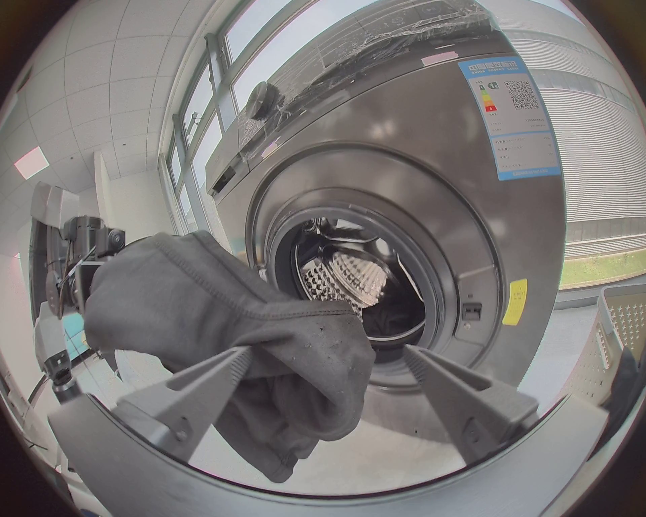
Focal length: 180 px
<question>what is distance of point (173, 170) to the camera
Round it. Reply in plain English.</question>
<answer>From the lens, point (173, 170) is about 246 cm away.</answer>
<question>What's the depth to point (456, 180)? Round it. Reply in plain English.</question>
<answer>From where the picture was taken, point (456, 180) is about 12 cm away.</answer>
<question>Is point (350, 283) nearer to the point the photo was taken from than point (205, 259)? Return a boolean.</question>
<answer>false</answer>
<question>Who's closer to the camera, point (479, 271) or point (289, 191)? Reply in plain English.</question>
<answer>Of point (479, 271) and point (289, 191), the one in front from the camera's view is point (479, 271).</answer>
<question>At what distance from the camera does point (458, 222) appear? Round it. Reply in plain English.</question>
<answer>From where the picture was taken, point (458, 222) is about 14 cm away.</answer>
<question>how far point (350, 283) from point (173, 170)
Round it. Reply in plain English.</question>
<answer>The estimated distance from point (173, 170) to point (350, 283) is 389 cm.</answer>
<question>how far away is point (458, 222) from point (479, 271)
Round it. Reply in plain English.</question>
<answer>The direct distance between point (479, 271) and point (458, 222) works out to 5 cm.</answer>
